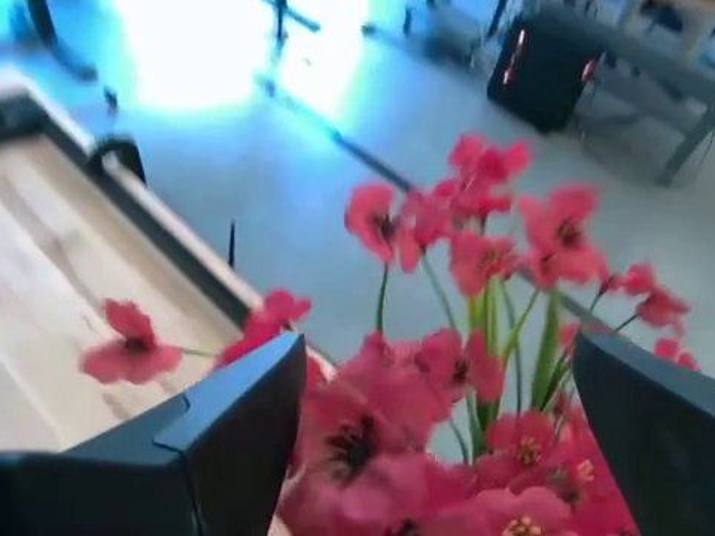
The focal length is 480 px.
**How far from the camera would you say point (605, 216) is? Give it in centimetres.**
Around 226.3 cm

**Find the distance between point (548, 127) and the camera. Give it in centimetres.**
Around 270.1 cm

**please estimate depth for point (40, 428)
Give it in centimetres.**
Around 44.6 cm

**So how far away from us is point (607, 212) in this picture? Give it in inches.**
Around 89.9 in

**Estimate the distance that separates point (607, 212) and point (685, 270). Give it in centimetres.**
Around 44.3 cm

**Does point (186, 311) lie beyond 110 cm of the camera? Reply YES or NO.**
NO

